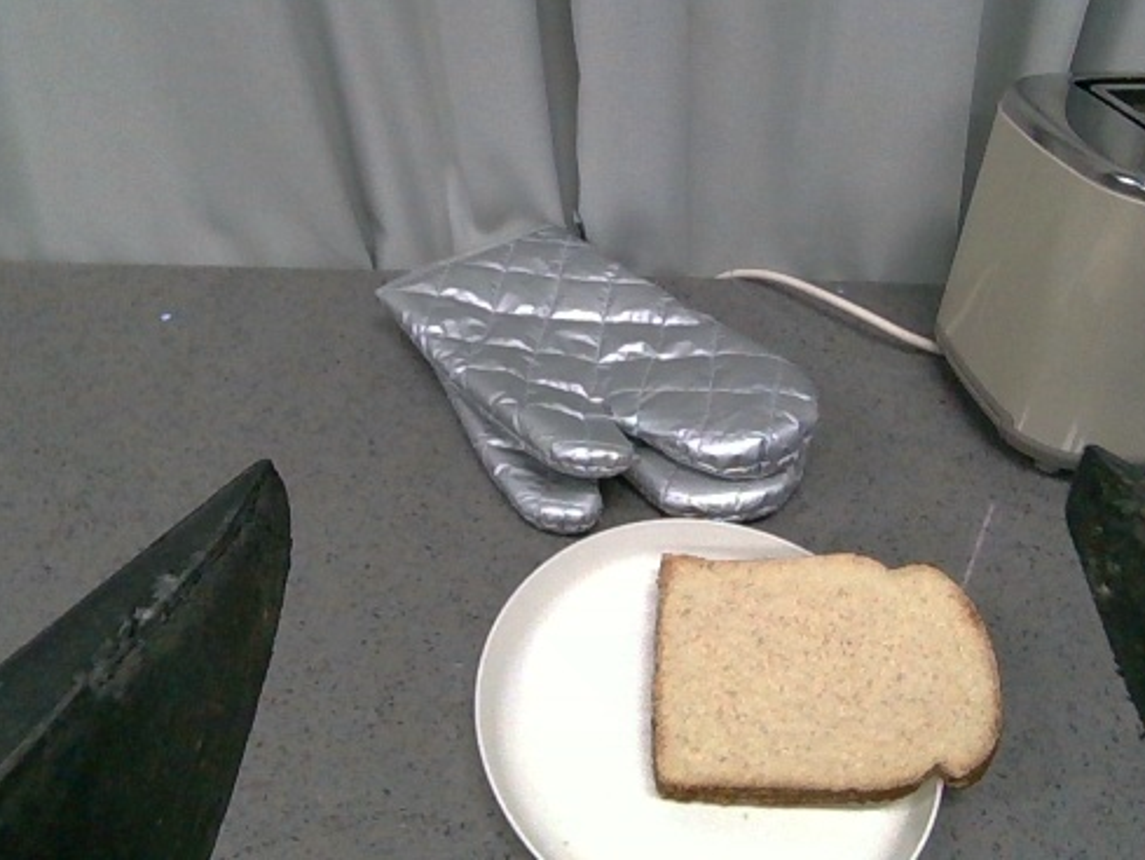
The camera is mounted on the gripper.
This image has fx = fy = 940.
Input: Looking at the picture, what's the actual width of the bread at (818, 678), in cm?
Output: 14.0 cm.
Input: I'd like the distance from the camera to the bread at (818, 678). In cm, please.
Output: 38.7 cm.
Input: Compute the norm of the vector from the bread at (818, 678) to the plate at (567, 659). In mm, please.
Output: 107 mm.
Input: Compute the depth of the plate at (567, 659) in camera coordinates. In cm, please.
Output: 41.2 cm.
